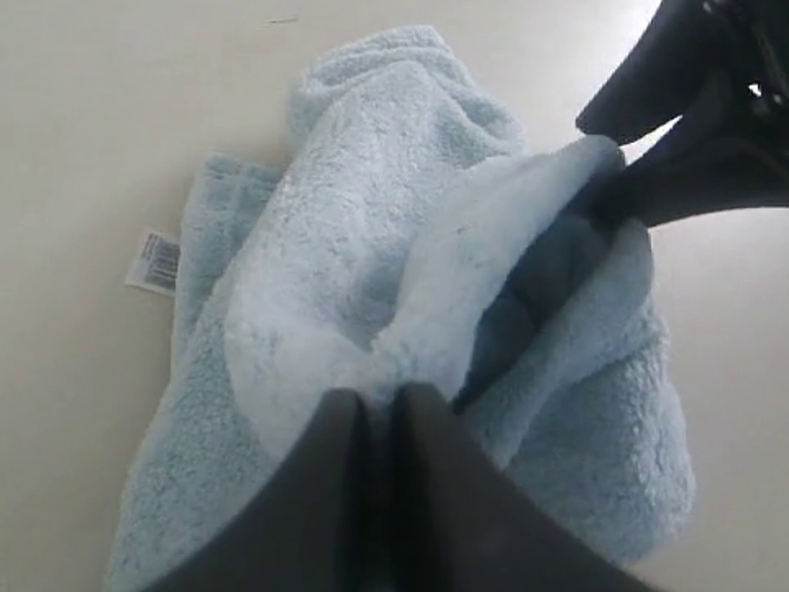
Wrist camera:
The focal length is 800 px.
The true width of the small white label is 1.6 centimetres.
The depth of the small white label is 33.1 centimetres.
